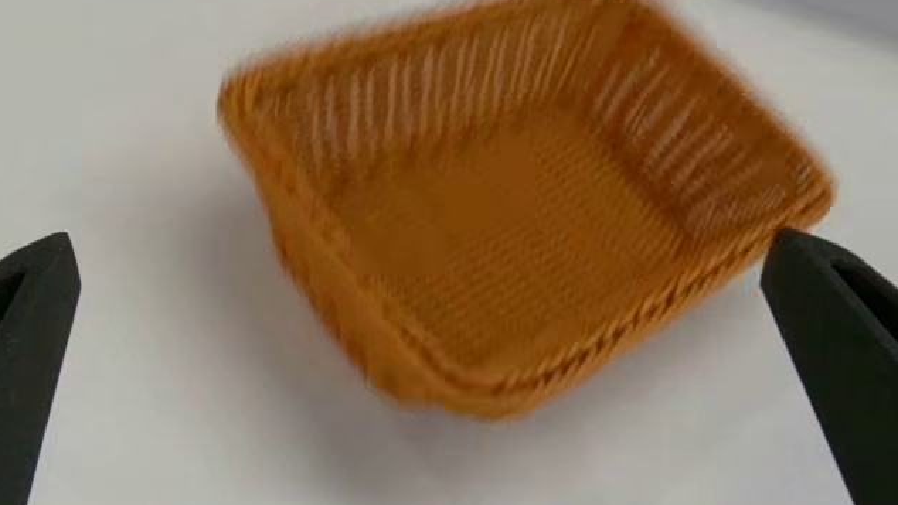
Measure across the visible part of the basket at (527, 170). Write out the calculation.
Real span ~ 18.8 cm
Edge pixels: (418, 15), (636, 341)
Span in the image = sqrt((636 - 418)**2 + (341 - 15)**2) = 392 px
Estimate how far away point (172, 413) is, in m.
0.39
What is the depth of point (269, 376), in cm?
40.9
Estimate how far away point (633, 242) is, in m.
0.52
